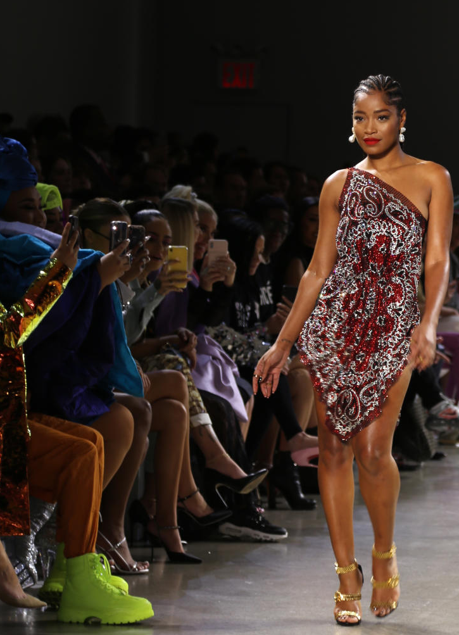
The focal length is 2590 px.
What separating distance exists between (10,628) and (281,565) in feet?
5.48

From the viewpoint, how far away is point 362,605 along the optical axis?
21.5ft

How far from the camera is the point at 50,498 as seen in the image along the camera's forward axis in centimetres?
643

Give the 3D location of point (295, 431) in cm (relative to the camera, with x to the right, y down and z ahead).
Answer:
(24, 41, 939)

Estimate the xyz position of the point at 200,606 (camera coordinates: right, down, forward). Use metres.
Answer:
(-0.07, 0.73, 6.51)

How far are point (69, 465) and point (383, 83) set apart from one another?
1.20 m

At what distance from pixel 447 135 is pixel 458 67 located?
0.63 meters

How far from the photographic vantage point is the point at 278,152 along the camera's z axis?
24107 millimetres

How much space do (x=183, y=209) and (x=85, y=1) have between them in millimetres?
10758

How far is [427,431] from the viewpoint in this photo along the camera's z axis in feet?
37.8

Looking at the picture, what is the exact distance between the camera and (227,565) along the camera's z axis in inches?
298

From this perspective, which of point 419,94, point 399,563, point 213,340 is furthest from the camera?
point 419,94

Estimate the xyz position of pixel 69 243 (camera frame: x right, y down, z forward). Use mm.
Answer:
(-389, -180, 6312)

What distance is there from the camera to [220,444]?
8.48 metres

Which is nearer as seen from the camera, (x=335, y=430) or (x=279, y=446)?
(x=335, y=430)

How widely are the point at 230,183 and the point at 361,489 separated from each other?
7726mm

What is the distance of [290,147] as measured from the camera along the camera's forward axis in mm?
24075

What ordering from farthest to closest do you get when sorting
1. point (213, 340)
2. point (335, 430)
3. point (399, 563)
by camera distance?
point (213, 340) > point (399, 563) > point (335, 430)

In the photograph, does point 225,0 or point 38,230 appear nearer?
point 38,230

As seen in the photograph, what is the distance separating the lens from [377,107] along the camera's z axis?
6.32m

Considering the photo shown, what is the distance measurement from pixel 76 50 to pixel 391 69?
528 centimetres

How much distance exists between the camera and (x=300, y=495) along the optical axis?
956cm
